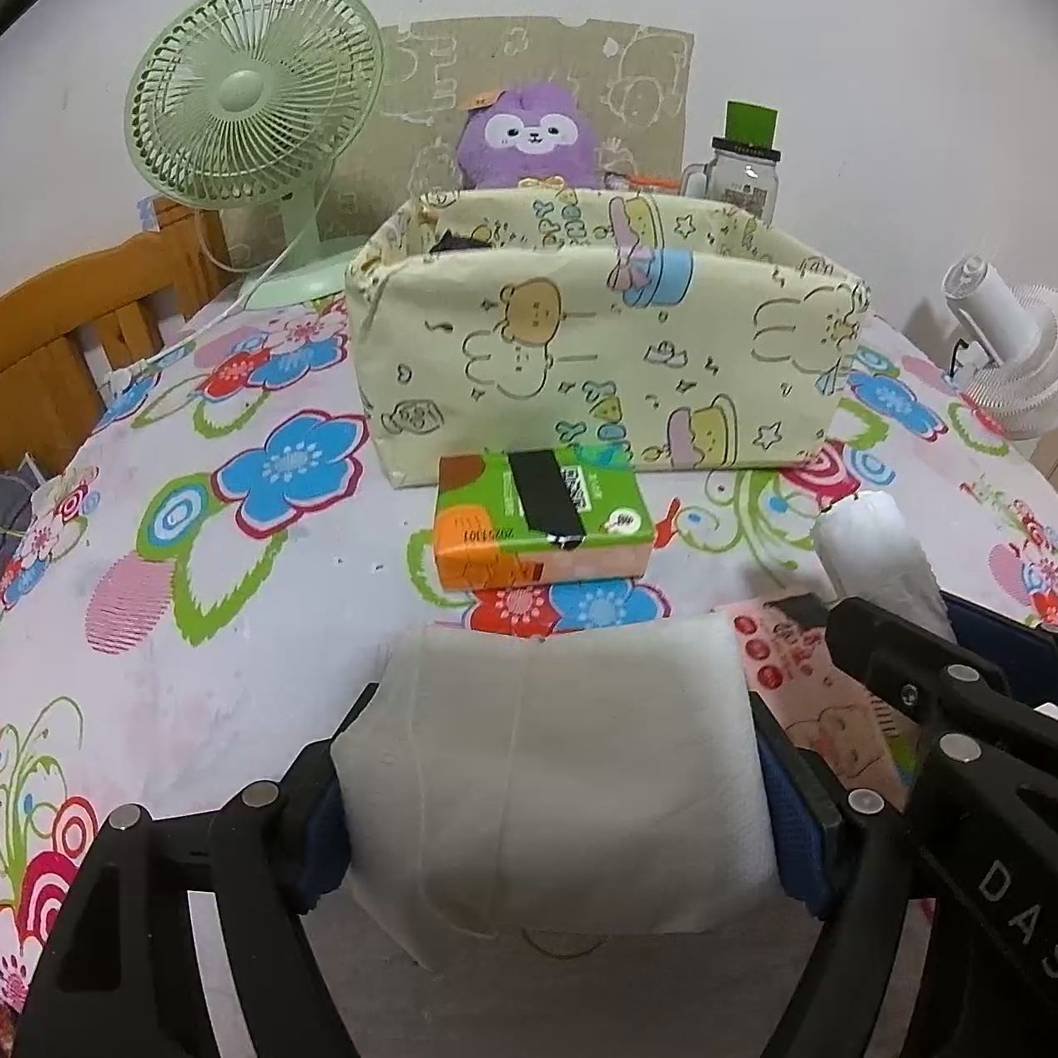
The orange-green tissue pack — how wide is it in reality? (Unit: cm)
7.1 cm.
Between the cream cartoon-print fabric bin located at (604, 358) and the orange-green tissue pack located at (541, 516), what's the distance? (Unit: cm)
6.0 cm.
For this image, determine the depth of the orange-green tissue pack. (Unit: cm)
16.6 cm.
